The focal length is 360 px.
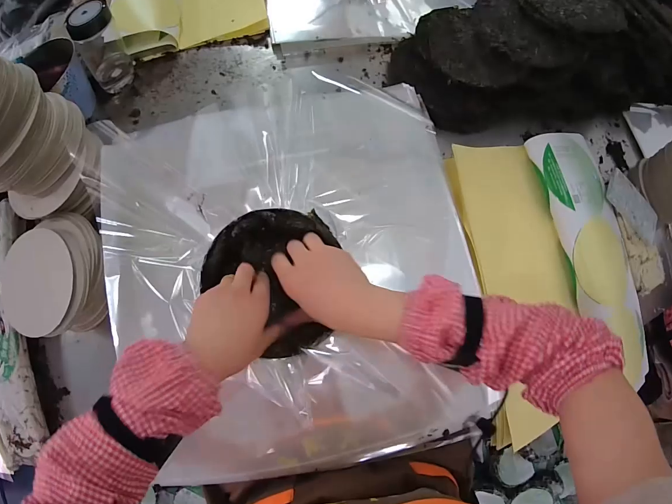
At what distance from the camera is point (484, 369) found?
293mm

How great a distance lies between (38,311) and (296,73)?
1.788 ft

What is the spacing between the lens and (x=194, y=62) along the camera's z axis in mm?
549

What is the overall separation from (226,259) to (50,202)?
269 mm

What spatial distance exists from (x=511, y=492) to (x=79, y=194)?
1359 millimetres

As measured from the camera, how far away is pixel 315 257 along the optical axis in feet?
1.27

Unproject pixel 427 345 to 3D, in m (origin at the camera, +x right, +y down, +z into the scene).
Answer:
(0.084, 0.085, 0.314)

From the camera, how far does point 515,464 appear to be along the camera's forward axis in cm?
90.0

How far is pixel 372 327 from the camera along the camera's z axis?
0.35m

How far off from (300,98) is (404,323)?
15.42 inches

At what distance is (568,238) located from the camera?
511 mm

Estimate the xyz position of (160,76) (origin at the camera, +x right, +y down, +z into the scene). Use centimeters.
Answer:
(-31.4, -31.6, 53.7)

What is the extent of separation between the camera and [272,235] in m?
0.47

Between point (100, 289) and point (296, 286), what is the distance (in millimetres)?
284

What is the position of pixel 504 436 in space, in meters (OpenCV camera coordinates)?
(0.272, 0.296, 0.479)

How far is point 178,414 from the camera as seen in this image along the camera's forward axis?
0.889ft

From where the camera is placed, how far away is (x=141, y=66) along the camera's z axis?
0.54 meters

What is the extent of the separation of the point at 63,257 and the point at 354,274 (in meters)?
0.37
